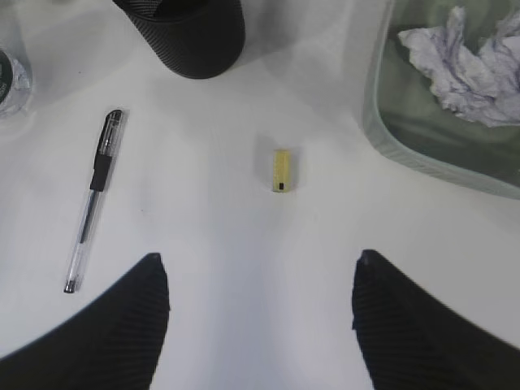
(1) How would the gripper need to translate, in its own coordinates, for its tips to touch the crumpled waste paper @ 471,66 (cm)?
Solution: 15.8 right, 2.8 up, 19.4 forward
(2) What's the sideways correction so the jaws line up with the pale yellow eraser @ 282,170 (cm)?
Solution: 2.2 right
(3) Which way to the sage-green basket @ 439,138 from the tool tip, left or right?
Solution: right
(4) Measured only along the gripper's pointing direction, how far away from the fingertips is the pale yellow eraser @ 282,170 (cm)? Digits only.
Solution: 17.9
(5) How far in the gripper's pointing direction does the sage-green basket @ 439,138 lie beyond the fingertips (cm)? Digits only.
Solution: 20.0
